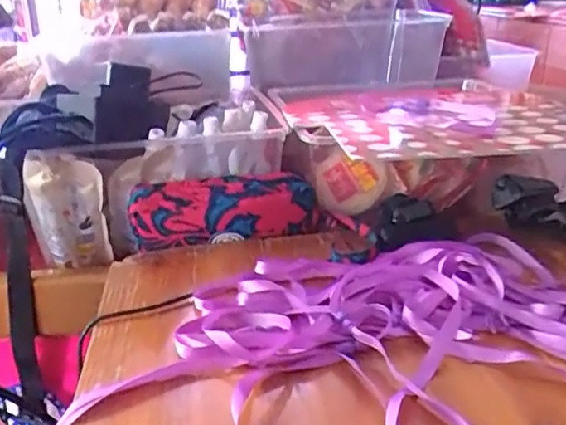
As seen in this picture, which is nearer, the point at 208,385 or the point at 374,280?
the point at 208,385

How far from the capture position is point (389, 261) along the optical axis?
1.495 ft

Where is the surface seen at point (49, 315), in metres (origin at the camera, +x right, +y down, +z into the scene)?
(-0.241, 0.106, 0.594)

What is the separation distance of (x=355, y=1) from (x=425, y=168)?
695mm

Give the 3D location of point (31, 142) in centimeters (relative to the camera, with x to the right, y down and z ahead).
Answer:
(-26.0, -7.2, 59.4)

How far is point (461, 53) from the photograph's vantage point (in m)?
1.234

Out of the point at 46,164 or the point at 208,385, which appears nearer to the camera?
the point at 208,385

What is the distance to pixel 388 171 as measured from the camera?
0.625m

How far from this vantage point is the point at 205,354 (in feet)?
1.280

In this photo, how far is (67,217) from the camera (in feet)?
1.977

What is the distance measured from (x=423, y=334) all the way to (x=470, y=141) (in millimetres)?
205

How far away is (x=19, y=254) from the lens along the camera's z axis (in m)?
0.563

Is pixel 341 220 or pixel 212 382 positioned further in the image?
pixel 341 220

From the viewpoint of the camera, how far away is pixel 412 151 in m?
0.498

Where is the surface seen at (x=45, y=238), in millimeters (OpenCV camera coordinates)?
(-256, 28, 620)

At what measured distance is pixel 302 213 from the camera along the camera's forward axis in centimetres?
58.0

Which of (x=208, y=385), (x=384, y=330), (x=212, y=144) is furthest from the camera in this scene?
(x=212, y=144)

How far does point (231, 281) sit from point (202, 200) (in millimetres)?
106

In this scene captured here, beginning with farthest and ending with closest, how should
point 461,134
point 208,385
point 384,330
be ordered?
point 461,134
point 384,330
point 208,385

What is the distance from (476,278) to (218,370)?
8.08 inches

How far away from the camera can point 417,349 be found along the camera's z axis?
40.1cm

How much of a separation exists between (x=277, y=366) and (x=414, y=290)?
0.128 meters

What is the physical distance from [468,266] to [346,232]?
14.0cm
